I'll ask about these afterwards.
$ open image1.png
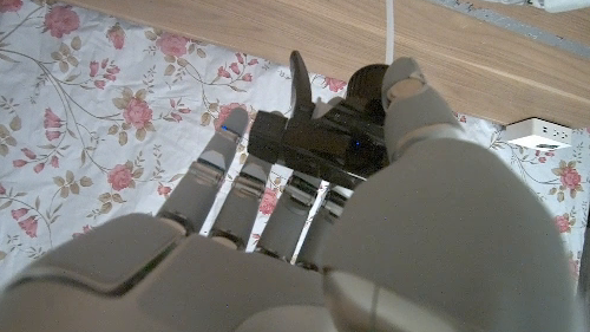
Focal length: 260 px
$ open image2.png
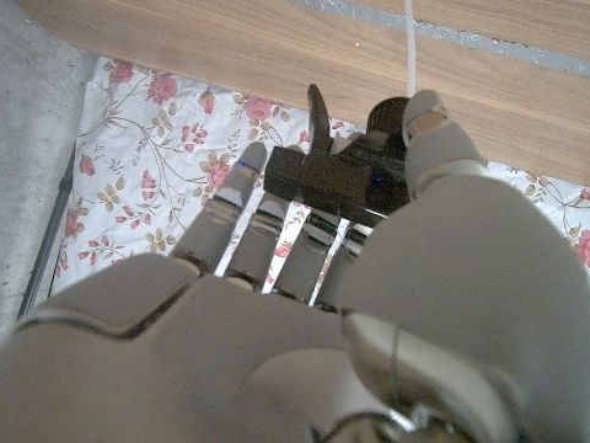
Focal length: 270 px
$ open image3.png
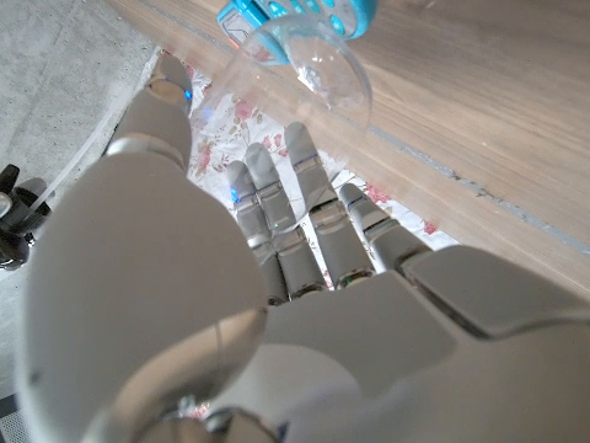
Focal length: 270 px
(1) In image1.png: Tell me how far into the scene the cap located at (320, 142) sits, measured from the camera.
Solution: 5.1 in
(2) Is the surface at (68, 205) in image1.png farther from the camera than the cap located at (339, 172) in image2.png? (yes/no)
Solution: yes
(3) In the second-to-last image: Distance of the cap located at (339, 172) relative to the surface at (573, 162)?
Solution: 23.0 in
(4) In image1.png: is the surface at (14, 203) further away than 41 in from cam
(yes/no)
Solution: no
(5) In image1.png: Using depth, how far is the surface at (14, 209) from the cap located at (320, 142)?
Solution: 25.4 in
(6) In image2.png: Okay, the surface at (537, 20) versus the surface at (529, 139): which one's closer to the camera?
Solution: the surface at (537, 20)
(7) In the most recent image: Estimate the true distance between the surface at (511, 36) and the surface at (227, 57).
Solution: 14.7 in
